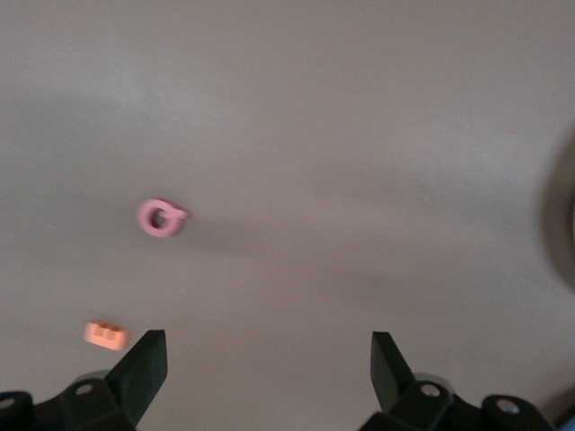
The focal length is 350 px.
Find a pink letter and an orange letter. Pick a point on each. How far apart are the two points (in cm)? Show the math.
Pink letter: at (161, 217), depth ≈ 30.4 cm
Orange letter: at (107, 334), depth ≈ 32.2 cm
Offset across the image ≈ 12.3 cm
Depth offset = 32.2 - 30.4 = 1.8 cm
Total distance = sqrt(offset across the image^2 + depth offset^2) = sqrt(12.3^2 + 1.8^2) = 12.4 cm
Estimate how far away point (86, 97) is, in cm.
28.5
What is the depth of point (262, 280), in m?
0.313
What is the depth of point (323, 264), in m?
0.308
